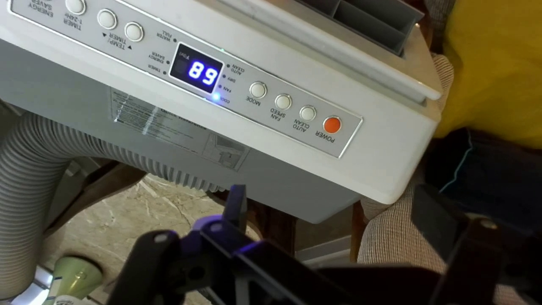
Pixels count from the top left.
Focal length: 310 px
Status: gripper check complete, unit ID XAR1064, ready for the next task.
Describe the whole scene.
A white and grey appliance fills much of the view, with a row of buttons and a glowing digital display on its panel. A ribbed grey hose curves down on the left, and yellow and dark fabric lies on the right. Black gripper parts stick up along the bottom edge.
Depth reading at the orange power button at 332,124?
29.7cm.
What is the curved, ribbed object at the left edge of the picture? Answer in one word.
Hose
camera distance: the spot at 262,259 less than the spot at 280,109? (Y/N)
Y.
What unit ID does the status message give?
The unit ID is XAR1064.
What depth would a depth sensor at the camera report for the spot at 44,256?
95.6cm.
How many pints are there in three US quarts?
Six pints
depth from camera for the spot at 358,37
29.3cm.
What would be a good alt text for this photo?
A robot gripper in front of a white appliance with a control panel and a lit digital display.
